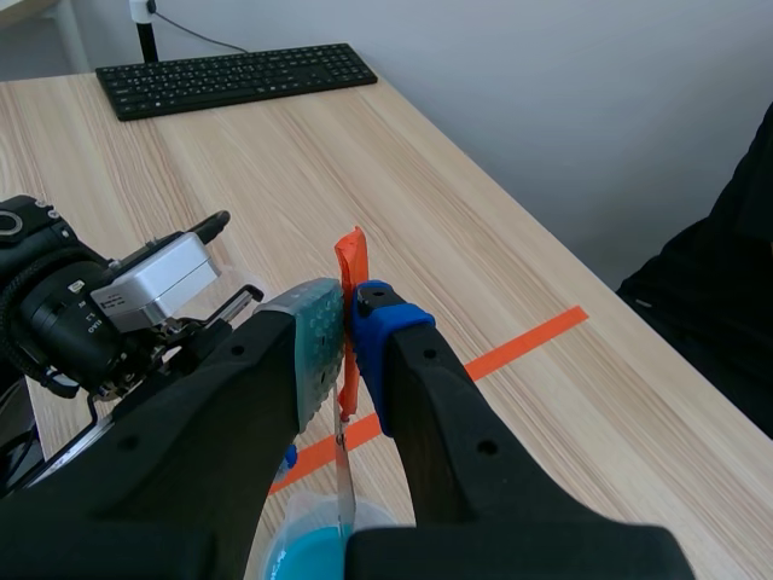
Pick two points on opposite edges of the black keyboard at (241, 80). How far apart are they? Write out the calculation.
Real size ≈ 40.7 cm
Edges: (107, 94), (368, 67)
Size in pixels = √((368 - 107)² + (94 - 67)²) = 262 px
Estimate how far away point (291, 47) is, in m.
0.884
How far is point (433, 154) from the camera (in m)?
0.708
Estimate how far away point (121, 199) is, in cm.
53.6
